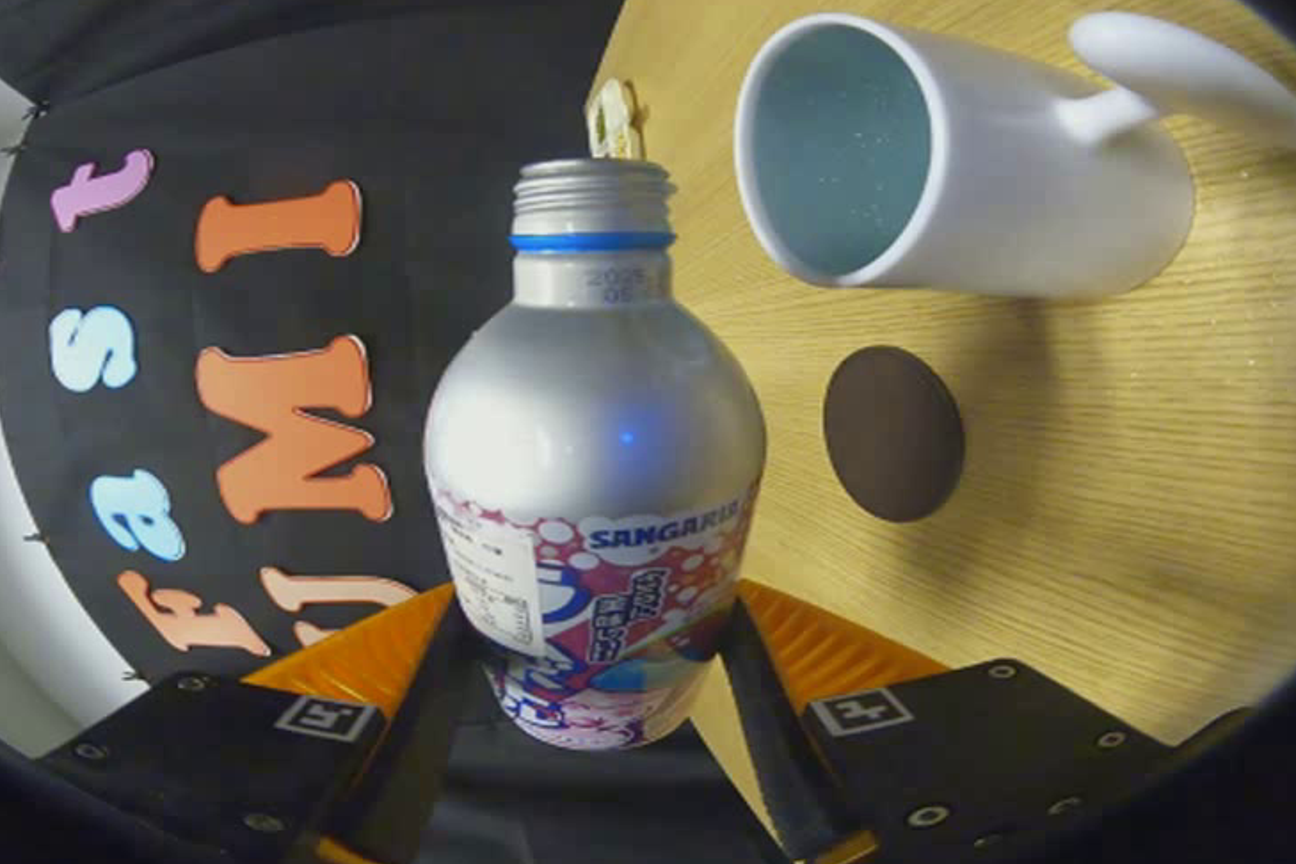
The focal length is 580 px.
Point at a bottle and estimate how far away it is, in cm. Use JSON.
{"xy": [598, 429], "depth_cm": 8.5}
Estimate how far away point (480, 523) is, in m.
0.093
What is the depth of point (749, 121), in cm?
9.8
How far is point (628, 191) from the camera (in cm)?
8.7
